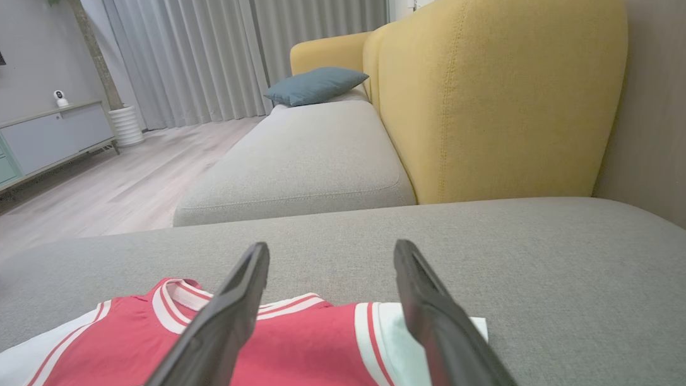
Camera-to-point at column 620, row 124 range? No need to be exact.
54cm.
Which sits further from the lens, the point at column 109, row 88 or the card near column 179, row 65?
I can't spot any card.
